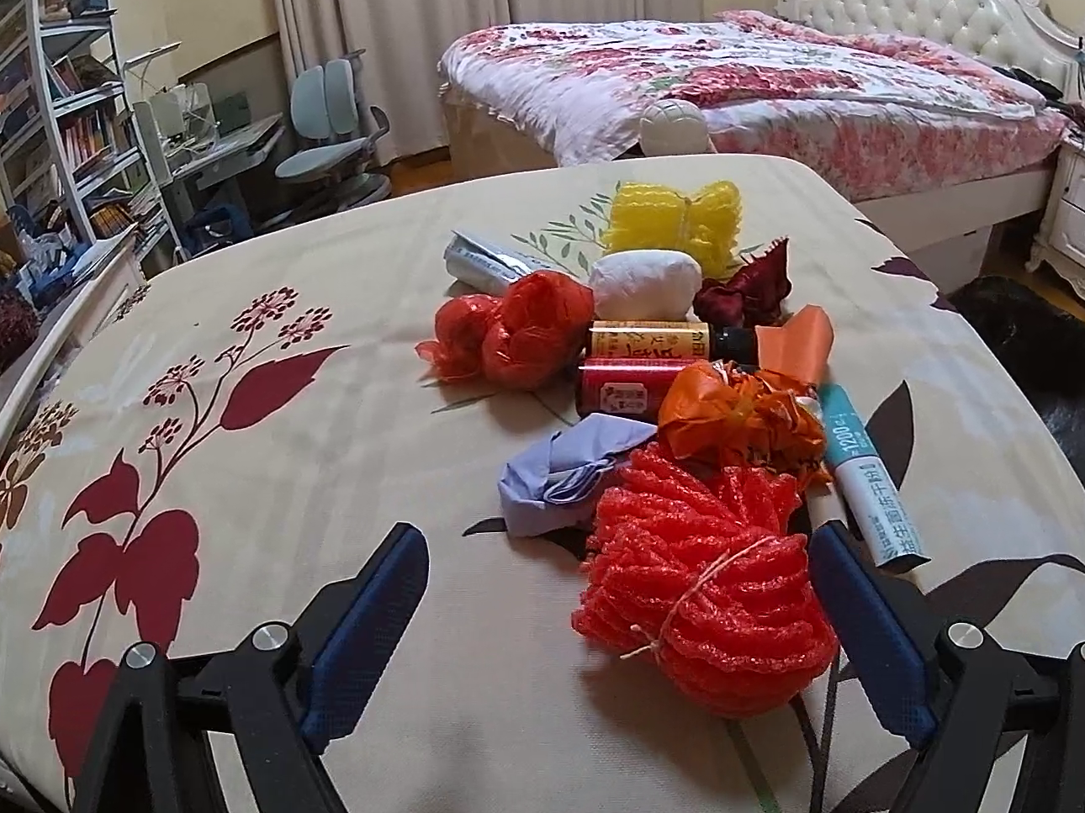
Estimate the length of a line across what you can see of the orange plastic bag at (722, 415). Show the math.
Physical size ≈ 5.2 cm
Edges: (661, 403), (825, 437)
Size in pixels = √((825 - 661)² + (437 - 403)²) = 167 px
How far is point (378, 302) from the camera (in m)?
0.287
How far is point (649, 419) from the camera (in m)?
0.193
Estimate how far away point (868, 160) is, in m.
0.825
